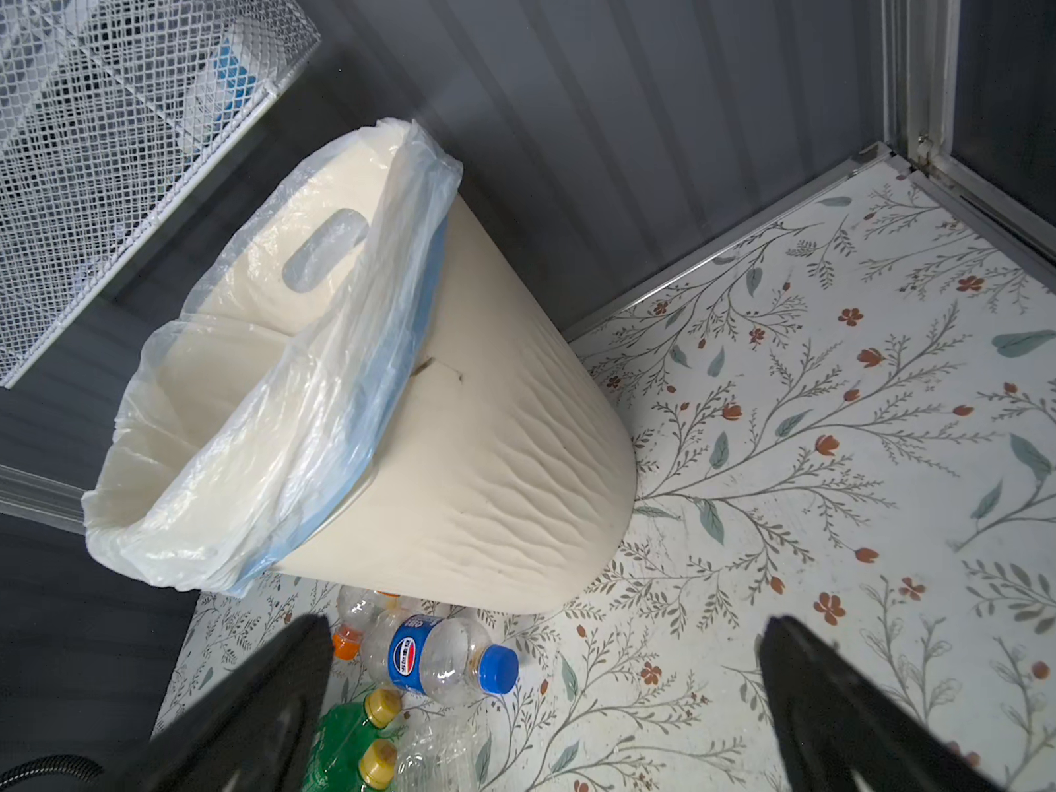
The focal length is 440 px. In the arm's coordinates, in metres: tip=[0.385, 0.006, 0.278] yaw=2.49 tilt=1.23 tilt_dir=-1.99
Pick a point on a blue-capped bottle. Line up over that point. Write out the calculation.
Blue-capped bottle: pixel (436, 659)
Going straight down, the gripper lands at: (779, 727)
Gap right in the image: about -0.237 m
Gap up in the image: about 0.050 m
Image right, in the arm's axes = (cos(yaw), sin(yaw)) = (cos(2.49), sin(2.49)) = (-0.795, 0.606)
Image up, in the arm's axes = (-sin(yaw), cos(yaw)) = (-0.606, -0.795)
Move = gap right * image right + gap up * image up = -0.237 * (-0.795, 0.606) + 0.050 * (-0.606, -0.795) = (0.158, -0.183) m
Goal = tip + move = (0.385, 0.006) + (0.158, -0.183) = (0.543, -0.177) m
Distance to move = sqrt(0.158^2 + (-0.183)^2) = 0.242 m
Lined up before moving (within 0.02 m)? 0.242 >= 0.02, so no
